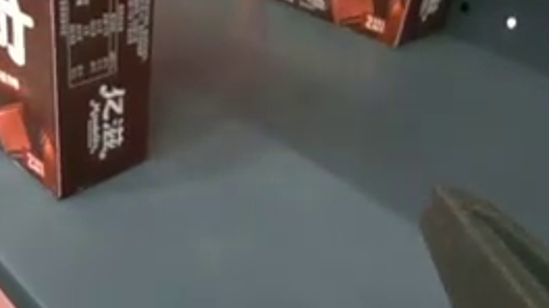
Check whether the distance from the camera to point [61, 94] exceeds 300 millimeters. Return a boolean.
False
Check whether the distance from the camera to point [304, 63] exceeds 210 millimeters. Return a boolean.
True
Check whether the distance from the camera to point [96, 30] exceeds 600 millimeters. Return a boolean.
False
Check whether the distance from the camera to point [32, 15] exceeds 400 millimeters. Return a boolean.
False
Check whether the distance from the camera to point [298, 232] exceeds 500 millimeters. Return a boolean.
False
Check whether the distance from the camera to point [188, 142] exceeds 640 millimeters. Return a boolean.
False
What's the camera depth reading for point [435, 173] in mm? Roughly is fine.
327 millimeters.
